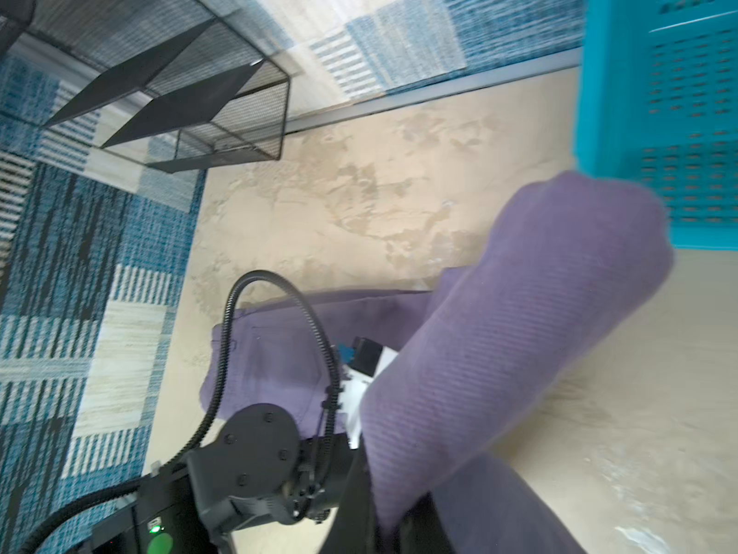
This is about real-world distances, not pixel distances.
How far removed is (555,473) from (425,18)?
1.561 feet

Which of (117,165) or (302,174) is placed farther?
(117,165)

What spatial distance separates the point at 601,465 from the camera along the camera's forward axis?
264 millimetres

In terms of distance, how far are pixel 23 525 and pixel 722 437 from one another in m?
1.01

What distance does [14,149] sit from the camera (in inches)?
21.66

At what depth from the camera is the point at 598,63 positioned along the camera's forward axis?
22.0 centimetres

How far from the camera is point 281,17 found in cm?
40.2

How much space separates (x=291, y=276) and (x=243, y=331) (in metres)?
0.12

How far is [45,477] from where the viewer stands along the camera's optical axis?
61.4 cm

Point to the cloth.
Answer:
(499,336)

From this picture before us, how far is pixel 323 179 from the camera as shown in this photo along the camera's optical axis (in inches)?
20.34

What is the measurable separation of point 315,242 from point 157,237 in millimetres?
450

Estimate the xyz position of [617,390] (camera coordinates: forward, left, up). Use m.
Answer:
(0.265, -0.221, -0.094)

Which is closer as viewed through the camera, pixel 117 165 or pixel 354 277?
pixel 354 277

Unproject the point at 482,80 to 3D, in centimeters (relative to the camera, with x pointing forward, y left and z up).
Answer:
(39.4, -14.8, 23.9)

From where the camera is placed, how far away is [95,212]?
0.64m

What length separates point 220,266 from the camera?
0.64m

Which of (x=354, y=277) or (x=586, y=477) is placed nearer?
(x=586, y=477)
